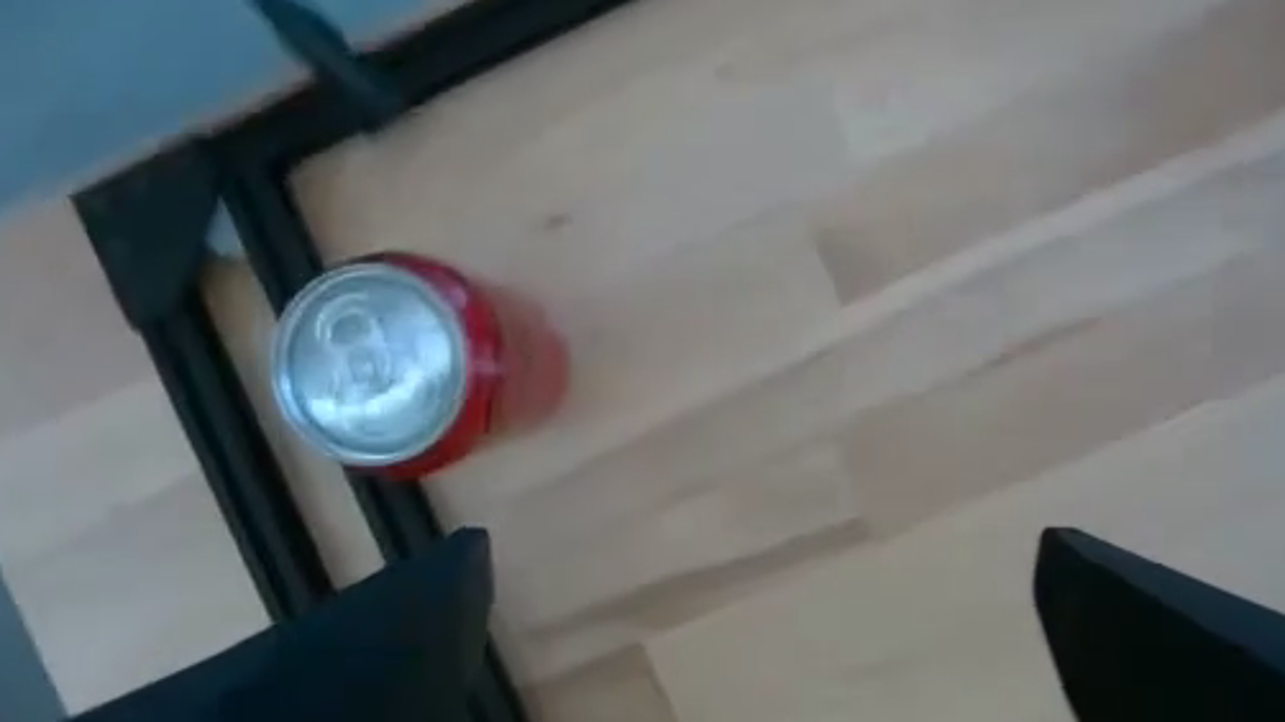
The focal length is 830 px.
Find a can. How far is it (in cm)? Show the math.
Location: (418, 354)
Opposite edges: (363, 257), (461, 457)
Apparent size = √((461 - 363)² + (457 - 257)²) = 223 px
Physical size ≈ 6.0 cm
Depth = focal length · physical size / apparent size = 830 · 6.0 / 223 = 22.3 cm
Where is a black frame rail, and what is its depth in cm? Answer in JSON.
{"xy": [149, 206], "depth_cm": 33.0}
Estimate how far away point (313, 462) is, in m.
0.34
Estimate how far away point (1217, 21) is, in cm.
31.6
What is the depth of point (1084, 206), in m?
0.32
